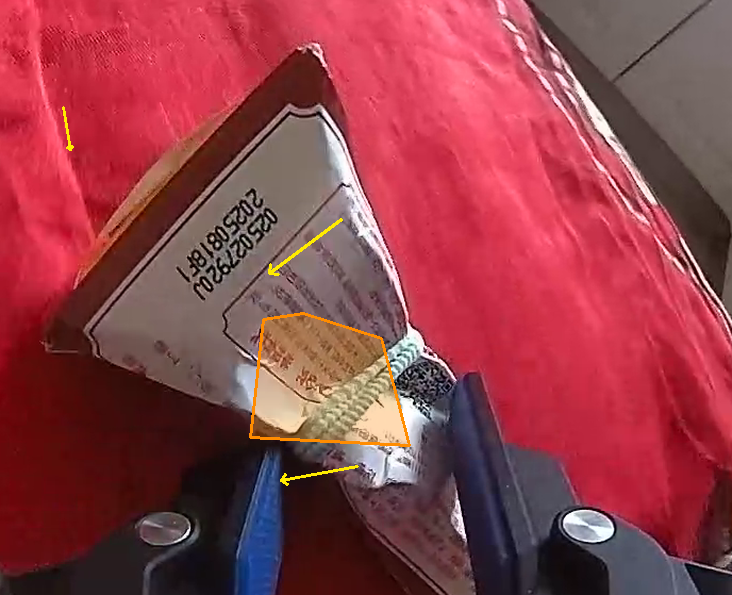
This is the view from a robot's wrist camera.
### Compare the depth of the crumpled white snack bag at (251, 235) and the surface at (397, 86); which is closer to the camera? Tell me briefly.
The crumpled white snack bag at (251, 235) is nearer.

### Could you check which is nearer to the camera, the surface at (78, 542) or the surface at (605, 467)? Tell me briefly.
Closer: the surface at (78, 542)

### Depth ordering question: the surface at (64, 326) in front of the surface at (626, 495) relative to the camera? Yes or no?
yes

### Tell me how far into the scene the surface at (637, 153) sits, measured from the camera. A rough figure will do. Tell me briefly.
Somewhere near 136 cm.

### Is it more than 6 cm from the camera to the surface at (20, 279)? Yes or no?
yes

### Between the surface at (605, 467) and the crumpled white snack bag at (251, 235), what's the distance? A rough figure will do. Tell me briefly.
Roughly 12 cm in a straight line.

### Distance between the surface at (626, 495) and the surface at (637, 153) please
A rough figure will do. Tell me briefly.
Looks like 136 cm.

